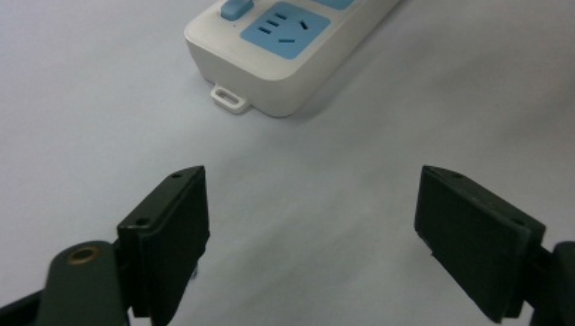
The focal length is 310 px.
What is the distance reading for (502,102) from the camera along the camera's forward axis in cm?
15.2

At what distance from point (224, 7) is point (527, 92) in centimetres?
16.1

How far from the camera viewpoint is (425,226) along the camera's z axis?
93mm

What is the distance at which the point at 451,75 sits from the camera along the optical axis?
16.4 cm

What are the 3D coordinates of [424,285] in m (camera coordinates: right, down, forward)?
(0.051, 0.046, 0.114)

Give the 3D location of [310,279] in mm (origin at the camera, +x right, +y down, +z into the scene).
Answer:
(9, 45, 119)

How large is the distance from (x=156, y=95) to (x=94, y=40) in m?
0.080

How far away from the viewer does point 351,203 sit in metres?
0.133

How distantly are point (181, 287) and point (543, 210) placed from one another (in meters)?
0.139

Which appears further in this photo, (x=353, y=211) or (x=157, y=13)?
(x=157, y=13)

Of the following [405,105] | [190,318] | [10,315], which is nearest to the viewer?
[10,315]

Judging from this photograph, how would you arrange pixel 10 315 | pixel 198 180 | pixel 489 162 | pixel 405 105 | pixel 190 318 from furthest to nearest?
1. pixel 405 105
2. pixel 489 162
3. pixel 190 318
4. pixel 198 180
5. pixel 10 315

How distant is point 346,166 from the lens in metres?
0.142

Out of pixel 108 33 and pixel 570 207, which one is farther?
pixel 108 33

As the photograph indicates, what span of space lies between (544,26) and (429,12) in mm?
63

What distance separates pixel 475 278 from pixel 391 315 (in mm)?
45

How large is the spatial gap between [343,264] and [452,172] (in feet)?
0.182

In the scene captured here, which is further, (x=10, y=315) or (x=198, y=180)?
(x=198, y=180)

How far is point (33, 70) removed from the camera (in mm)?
201

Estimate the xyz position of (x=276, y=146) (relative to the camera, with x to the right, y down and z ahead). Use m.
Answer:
(-0.005, -0.008, 0.152)

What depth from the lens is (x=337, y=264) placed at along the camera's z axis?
12.1cm

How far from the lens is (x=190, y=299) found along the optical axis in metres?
0.119

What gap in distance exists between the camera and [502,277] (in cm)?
6.8
